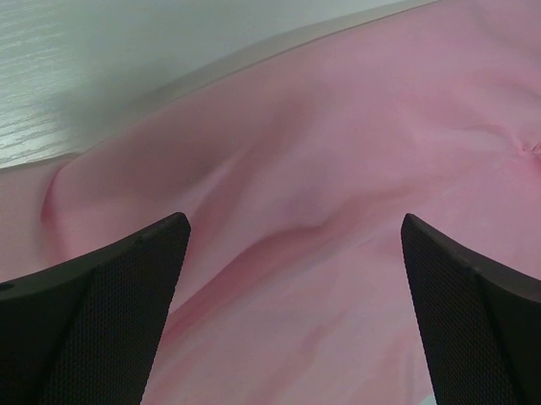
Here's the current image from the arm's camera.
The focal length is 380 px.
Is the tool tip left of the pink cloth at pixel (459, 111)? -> Yes
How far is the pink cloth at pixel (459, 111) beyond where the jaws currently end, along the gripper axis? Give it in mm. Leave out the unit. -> 125
